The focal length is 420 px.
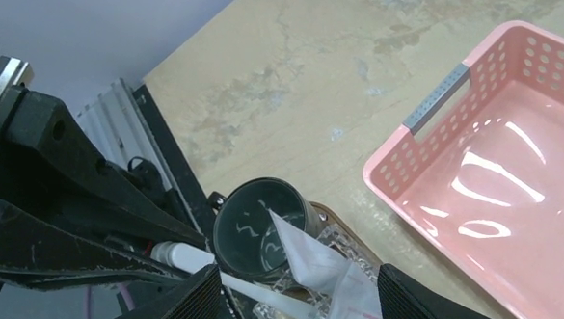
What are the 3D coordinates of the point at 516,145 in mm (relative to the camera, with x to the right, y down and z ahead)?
(235, -14, 405)

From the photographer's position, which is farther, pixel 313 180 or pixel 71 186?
pixel 313 180

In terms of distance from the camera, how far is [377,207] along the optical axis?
44.5 centimetres

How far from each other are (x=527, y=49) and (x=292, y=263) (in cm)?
31.2

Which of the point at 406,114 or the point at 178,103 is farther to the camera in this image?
the point at 178,103

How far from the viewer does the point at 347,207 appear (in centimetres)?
46.0

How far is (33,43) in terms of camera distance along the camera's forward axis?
2.086 ft

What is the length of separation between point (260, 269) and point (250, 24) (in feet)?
1.334

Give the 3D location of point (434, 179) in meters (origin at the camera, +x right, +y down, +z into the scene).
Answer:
(0.159, 0.021, 0.427)

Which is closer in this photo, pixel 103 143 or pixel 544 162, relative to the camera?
pixel 544 162

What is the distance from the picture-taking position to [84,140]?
0.178 meters

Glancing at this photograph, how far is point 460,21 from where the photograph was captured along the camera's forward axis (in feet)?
1.630

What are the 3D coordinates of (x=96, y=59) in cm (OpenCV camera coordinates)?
(-30.0, -16.3, 69.7)

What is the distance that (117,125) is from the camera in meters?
0.689

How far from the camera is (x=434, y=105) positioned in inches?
14.80

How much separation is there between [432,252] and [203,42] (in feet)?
1.598

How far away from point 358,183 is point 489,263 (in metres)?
0.157

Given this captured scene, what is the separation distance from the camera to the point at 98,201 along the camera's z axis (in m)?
0.192

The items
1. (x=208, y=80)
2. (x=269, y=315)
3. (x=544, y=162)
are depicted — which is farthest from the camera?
(x=208, y=80)

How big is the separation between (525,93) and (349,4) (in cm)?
27.4

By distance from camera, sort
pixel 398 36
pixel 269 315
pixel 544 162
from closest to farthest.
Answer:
pixel 269 315 → pixel 544 162 → pixel 398 36

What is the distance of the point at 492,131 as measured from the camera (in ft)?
1.382

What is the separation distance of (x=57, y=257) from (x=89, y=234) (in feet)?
0.104
